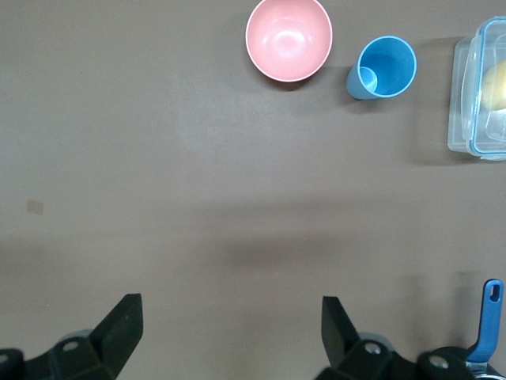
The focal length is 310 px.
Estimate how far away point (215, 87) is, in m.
0.537
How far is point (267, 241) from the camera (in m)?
0.571
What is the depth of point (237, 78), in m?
0.535
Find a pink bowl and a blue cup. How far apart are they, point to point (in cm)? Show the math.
Pink bowl: pixel (288, 38), depth ≈ 51.3 cm
Blue cup: pixel (385, 68), depth ≈ 49.1 cm
Difference across the image ≈ 16.6 cm
Depth difference = 51.3 - 49.1 = 2.2 cm
Straight-line distance = √(difference across the image² + depth difference²) = √(16.6² + 2.2²) = 16.7 cm
